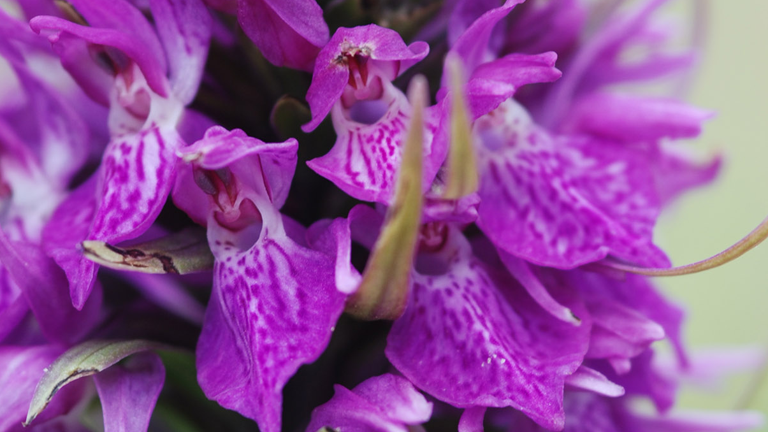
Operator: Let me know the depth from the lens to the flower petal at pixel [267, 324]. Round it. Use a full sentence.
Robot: Relative to the camera, the flower petal at pixel [267, 324] sits at a depth of 0.09 m.
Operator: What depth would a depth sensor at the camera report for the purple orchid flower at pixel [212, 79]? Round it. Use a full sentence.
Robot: Seen from the camera, the purple orchid flower at pixel [212, 79] lies at a depth of 0.10 m.
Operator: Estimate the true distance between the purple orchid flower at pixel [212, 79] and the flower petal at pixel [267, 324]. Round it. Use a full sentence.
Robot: The segment joining the purple orchid flower at pixel [212, 79] and the flower petal at pixel [267, 324] has a length of 0.02 m.
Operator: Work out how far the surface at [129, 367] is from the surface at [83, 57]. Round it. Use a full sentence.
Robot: The surface at [129, 367] and the surface at [83, 57] are 0.02 m apart.
